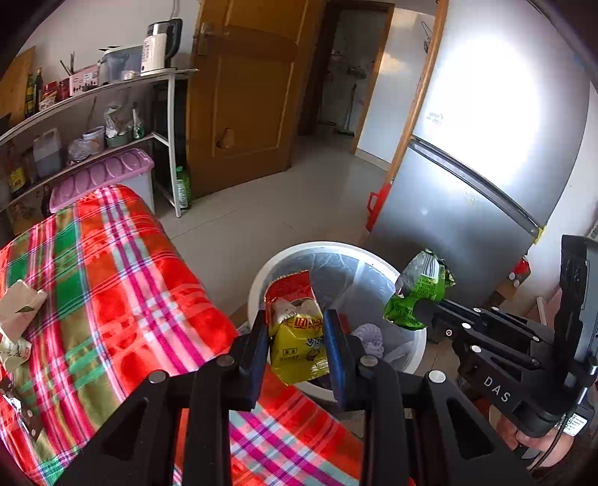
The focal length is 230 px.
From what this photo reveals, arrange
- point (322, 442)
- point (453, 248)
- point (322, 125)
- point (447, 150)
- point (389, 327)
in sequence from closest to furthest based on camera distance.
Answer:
point (322, 442) → point (389, 327) → point (447, 150) → point (453, 248) → point (322, 125)

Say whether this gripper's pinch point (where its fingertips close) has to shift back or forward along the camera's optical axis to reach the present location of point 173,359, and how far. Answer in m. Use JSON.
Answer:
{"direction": "forward", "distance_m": 0.022}

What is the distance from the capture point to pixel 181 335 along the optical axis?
0.552 ft

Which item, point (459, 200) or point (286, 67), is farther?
point (286, 67)

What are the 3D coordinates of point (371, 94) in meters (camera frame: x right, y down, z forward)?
(0.777, -1.669, 1.836)

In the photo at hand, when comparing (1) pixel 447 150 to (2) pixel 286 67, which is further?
(2) pixel 286 67

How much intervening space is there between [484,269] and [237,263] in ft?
2.94

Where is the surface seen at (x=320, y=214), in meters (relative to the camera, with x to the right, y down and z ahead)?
(0.145, -0.244, 1.296)

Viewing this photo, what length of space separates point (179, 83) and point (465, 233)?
4.369ft

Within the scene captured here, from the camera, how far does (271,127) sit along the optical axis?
49.25 inches

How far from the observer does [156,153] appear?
3.300ft

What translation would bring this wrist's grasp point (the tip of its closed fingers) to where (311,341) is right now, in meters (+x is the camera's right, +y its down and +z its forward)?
(0.008, 0.007, -0.022)

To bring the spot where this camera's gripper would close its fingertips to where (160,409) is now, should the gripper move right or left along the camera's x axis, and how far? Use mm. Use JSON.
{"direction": "left", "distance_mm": 41}

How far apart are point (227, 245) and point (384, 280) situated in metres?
0.78

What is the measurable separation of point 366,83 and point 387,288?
3.64 metres

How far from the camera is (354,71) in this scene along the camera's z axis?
245.2cm

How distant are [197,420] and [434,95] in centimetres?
72.5

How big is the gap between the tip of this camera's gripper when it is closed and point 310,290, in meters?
0.02

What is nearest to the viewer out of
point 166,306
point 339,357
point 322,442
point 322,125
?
point 339,357

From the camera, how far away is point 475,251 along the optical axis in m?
0.51

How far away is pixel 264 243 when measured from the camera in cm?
103.4

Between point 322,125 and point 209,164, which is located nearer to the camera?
point 209,164

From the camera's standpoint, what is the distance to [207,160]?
1.08 meters

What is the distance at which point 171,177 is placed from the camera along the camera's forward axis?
894 millimetres

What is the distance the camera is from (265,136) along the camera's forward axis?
1.27m

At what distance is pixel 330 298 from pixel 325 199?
1126 millimetres

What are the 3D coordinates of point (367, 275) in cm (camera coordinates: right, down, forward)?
(11.8, 2.9, 36.3)
